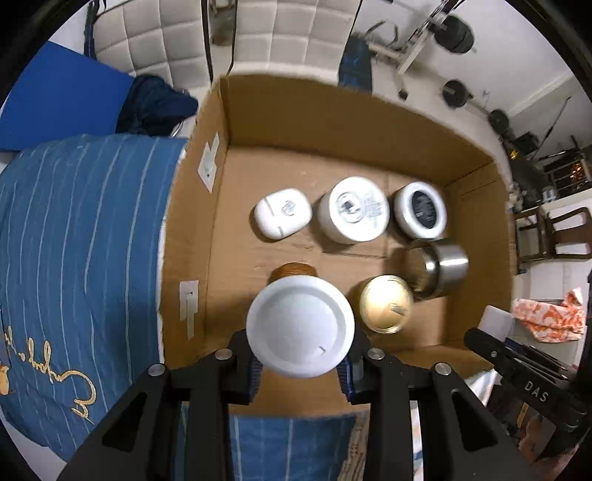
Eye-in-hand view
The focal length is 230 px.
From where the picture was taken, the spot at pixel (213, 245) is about 22 cm away.
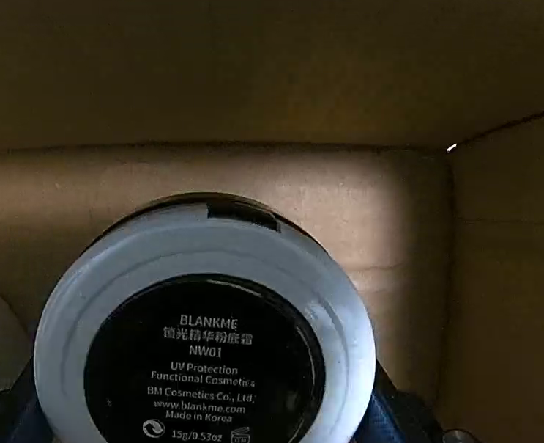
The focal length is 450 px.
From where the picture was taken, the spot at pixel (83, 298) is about 7 cm away.
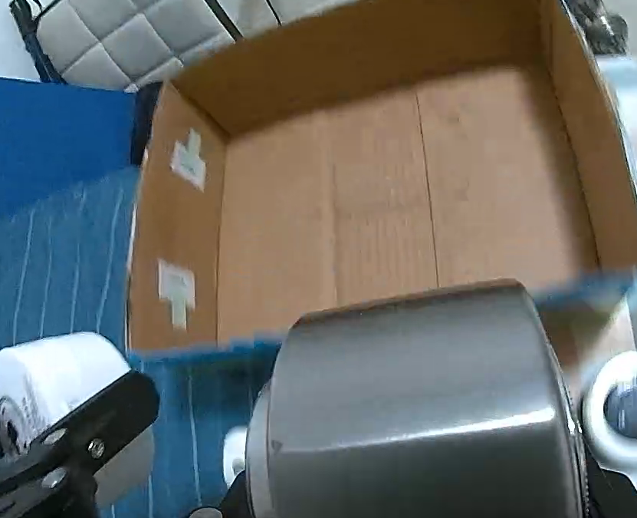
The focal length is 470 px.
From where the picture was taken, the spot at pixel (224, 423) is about 38 cm away.
